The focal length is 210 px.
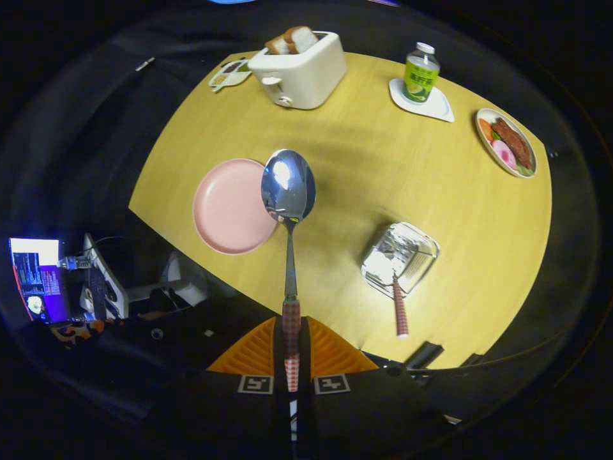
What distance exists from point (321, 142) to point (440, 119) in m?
0.271

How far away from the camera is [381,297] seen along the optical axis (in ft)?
1.080

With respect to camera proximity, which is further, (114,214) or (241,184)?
(114,214)

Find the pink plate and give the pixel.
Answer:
[228,207]

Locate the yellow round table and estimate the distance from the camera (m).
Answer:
[391, 172], 0.337 m

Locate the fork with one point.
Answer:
(400, 310)

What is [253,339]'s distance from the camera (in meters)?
0.100

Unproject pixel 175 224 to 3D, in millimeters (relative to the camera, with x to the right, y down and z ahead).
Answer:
(-331, -19, 459)

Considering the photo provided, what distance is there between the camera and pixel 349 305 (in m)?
0.341

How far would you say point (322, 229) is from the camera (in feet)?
1.196

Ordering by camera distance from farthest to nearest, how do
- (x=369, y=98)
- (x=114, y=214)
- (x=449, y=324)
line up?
(x=114, y=214) → (x=369, y=98) → (x=449, y=324)

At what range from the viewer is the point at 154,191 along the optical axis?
0.493 m

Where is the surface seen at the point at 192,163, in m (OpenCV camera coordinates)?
(-0.288, -0.199, 0.456)

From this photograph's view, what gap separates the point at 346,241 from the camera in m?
0.352

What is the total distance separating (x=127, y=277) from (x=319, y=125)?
1400 mm

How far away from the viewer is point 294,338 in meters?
0.112

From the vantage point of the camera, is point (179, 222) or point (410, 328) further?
point (179, 222)

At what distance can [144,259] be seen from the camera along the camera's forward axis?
1.033 metres

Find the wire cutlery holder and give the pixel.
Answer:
(401, 255)

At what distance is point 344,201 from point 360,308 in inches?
8.55

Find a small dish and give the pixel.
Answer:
(230, 74)

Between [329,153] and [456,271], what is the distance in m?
0.345

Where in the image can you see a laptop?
[39,278]
